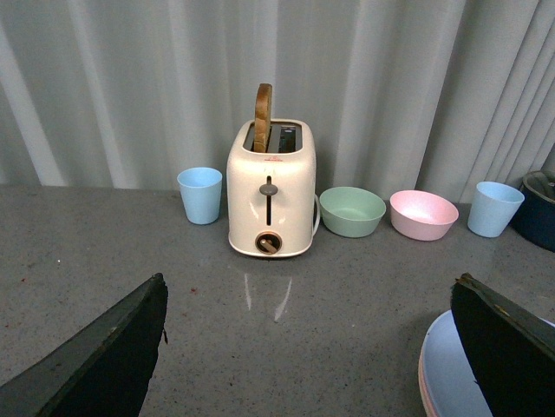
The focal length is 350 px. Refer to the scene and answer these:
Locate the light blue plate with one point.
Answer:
(447, 382)

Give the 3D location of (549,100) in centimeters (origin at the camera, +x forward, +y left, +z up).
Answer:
(59.8, -47.4, 19.7)

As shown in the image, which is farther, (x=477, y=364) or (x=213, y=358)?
(x=213, y=358)

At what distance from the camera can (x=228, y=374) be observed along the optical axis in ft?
1.238

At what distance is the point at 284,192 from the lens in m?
0.468

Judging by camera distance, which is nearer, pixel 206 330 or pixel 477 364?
pixel 477 364

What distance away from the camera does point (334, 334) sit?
1.412ft

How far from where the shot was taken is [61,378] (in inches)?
2.40

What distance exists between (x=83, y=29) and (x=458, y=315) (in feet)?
2.200

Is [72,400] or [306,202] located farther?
[306,202]

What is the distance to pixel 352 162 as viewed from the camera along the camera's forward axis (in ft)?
2.278

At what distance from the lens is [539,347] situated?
0.070m

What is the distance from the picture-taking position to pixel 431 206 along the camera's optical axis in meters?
0.659

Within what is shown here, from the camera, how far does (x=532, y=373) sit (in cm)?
7.2

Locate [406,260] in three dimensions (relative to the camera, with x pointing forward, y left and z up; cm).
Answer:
(56.5, -21.1, -7.6)

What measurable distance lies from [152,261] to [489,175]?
2.137ft

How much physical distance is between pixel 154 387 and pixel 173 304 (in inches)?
4.69

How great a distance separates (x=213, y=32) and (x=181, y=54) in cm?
6.9
